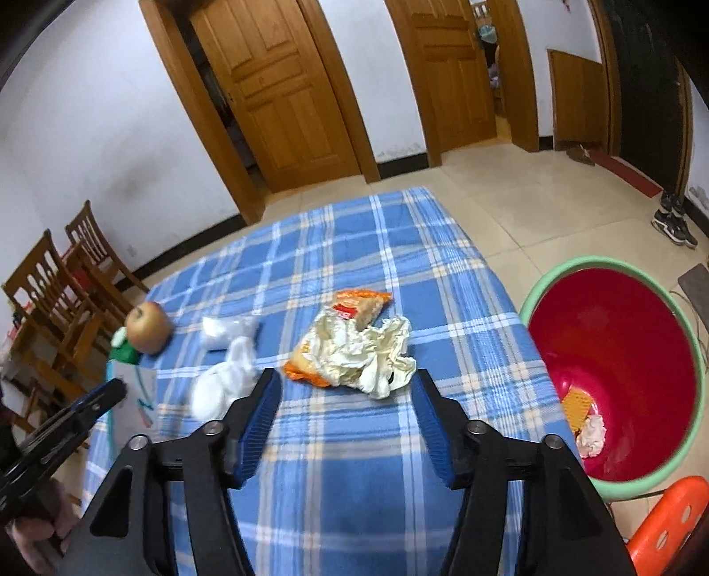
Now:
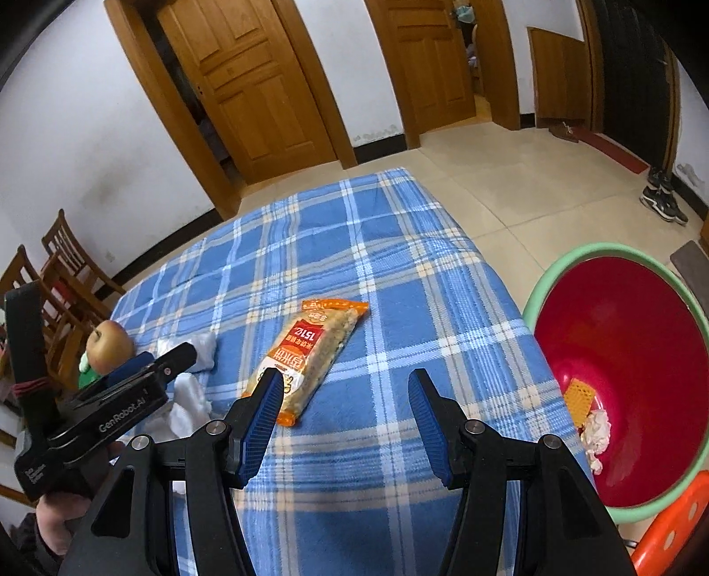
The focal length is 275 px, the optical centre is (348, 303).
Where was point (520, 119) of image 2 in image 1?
[538, 142]
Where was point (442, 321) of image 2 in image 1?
[451, 311]
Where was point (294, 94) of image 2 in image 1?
[322, 107]
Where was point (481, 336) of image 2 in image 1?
[482, 324]
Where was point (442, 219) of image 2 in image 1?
[455, 233]
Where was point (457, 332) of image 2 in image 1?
[463, 320]
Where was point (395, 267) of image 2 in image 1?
[415, 268]
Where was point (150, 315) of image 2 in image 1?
[189, 300]
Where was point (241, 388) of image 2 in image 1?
[283, 359]
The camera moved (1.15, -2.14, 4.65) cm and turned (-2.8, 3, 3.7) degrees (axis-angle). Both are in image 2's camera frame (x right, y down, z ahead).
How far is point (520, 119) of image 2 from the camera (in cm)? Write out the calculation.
Same point in image 1: (538, 142)
Lens distortion: too large to triangulate
Depth ~ 142.1 cm
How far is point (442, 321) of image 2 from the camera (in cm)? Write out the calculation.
Same point in image 1: (451, 311)
Lens distortion: small
Without the rotation = (451, 311) rotated by (2.8, -3, -3.7) degrees = (435, 291)
Parallax in y = 291 - 321 = -30 px
Pixels from centre = 291 - 303 = -12 px
Depth = (focal length * move down - pixels from centre * move ahead) / parallax = (275 * (-2.14) - (-12) * 4.65) / (-30) = (-588.5 - (-55.8)) / (-30) = -532.7 / (-30) = 17.8 cm
